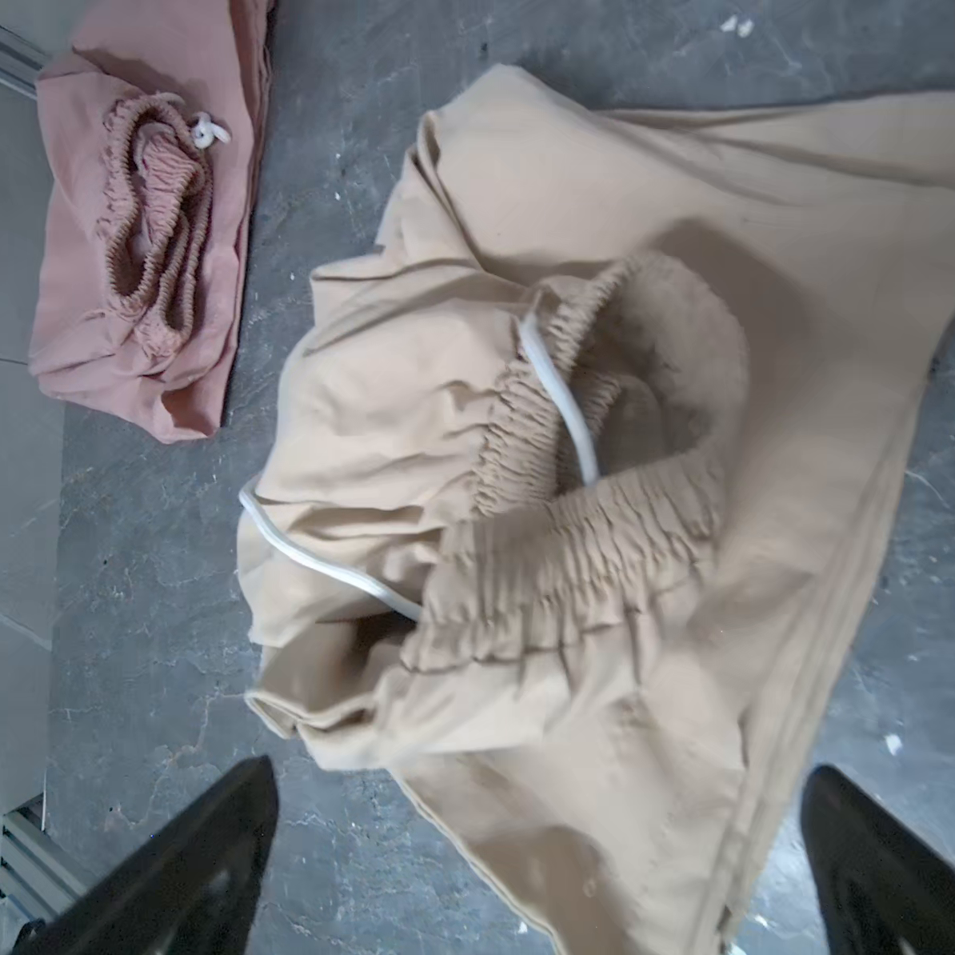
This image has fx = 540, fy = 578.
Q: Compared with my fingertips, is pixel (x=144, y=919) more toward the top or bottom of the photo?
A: bottom
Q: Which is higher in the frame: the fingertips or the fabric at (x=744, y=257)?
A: the fabric at (x=744, y=257)
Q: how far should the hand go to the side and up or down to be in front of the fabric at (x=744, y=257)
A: 3.1 in right / 2.6 in up
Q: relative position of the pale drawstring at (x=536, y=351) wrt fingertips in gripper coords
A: 0.0 in left / 1.8 in up / 3.9 in forward
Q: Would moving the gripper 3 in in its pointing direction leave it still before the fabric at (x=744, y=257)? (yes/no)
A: yes
